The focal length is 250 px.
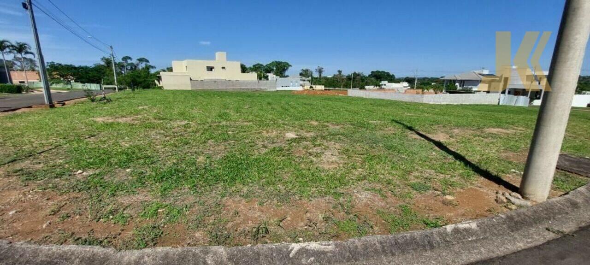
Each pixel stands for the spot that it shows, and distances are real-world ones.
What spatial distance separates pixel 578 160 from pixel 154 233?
6748mm

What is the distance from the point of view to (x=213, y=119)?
817 cm

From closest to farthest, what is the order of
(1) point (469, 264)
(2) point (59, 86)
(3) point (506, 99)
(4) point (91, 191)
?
(1) point (469, 264) → (4) point (91, 191) → (3) point (506, 99) → (2) point (59, 86)

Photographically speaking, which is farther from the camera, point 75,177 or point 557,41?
point 75,177

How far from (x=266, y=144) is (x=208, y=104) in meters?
8.23

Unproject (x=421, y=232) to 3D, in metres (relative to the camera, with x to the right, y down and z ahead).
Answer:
(1.13, 0.89, 2.25)

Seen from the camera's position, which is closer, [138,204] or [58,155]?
[138,204]

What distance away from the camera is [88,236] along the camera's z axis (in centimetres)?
214

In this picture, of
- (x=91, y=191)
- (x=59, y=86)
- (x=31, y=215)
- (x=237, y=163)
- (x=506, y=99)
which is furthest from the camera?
(x=59, y=86)

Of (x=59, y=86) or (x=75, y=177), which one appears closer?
(x=75, y=177)

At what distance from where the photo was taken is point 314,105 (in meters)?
14.0

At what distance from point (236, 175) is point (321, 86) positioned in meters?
52.9

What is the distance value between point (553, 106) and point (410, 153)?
2.24 metres

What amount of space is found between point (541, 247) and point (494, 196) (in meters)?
0.97

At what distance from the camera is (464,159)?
450cm

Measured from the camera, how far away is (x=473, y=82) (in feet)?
156

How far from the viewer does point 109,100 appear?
13516 mm

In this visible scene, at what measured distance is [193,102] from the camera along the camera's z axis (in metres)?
13.3

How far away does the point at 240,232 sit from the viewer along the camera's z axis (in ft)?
7.44

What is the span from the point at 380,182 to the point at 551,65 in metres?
2.23

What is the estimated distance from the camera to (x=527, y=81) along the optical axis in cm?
2727

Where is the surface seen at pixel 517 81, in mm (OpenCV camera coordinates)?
(27848, -6406, 31656)

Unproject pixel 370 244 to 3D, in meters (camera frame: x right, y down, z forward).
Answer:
(0.63, 0.93, 2.12)
